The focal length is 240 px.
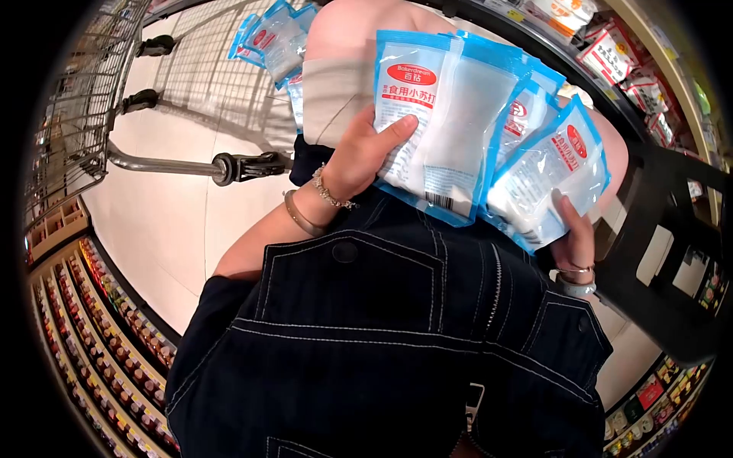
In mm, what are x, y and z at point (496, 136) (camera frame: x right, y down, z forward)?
(112, -89, 198)

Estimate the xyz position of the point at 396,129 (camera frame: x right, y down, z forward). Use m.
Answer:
(0.014, -0.090, 0.205)

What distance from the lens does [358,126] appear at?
0.212 m

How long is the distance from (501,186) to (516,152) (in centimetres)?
4.1

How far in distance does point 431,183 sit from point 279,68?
0.403 m

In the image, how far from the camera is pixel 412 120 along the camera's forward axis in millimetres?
202

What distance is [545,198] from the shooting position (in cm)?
22.7

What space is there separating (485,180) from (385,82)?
5.43 inches

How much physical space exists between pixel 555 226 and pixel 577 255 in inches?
1.90

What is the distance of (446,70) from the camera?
0.503ft

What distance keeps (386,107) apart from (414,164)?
0.204 feet

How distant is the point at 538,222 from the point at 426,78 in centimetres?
20.4

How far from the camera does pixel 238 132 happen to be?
0.495 metres

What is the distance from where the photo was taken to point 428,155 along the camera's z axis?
0.648 feet

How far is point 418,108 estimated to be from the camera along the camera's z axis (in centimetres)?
20.0

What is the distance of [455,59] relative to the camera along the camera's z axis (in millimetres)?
144

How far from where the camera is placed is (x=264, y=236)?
9.17 inches

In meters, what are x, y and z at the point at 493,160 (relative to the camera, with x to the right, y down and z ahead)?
(0.114, -0.068, 0.215)
